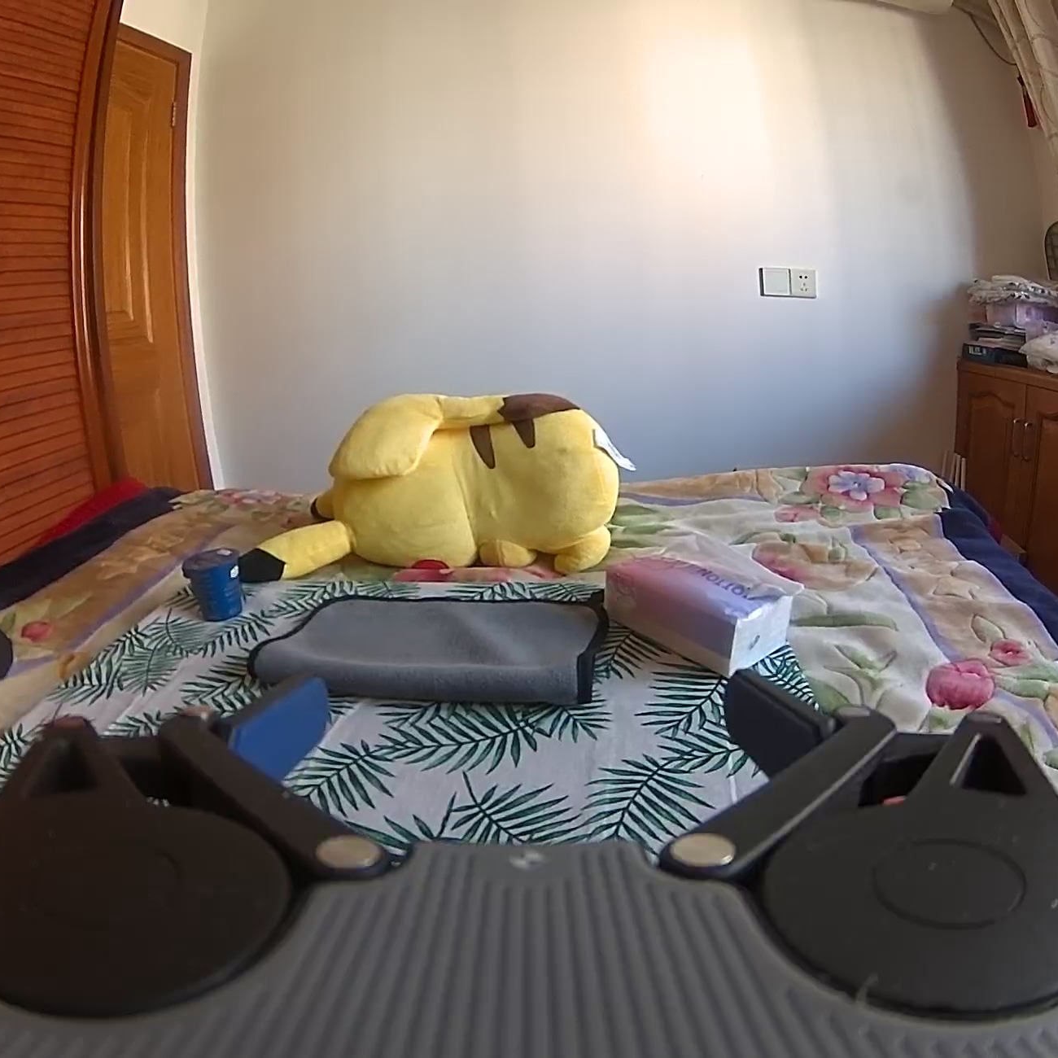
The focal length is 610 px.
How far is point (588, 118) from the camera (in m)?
1.420
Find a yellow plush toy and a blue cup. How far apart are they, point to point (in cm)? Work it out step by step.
Yellow plush toy: pixel (451, 479), depth ~ 74.3 cm
Blue cup: pixel (211, 570), depth ~ 57.1 cm
Offset across the image ~ 26.0 cm
Depth offset = 74.3 - 57.1 = 17.2 cm
Total distance = sqrt(offset across the image**2 + depth offset**2) = sqrt(26.0**2 + 17.2**2) = 31.2 cm
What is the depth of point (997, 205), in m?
1.244
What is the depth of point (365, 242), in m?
1.625
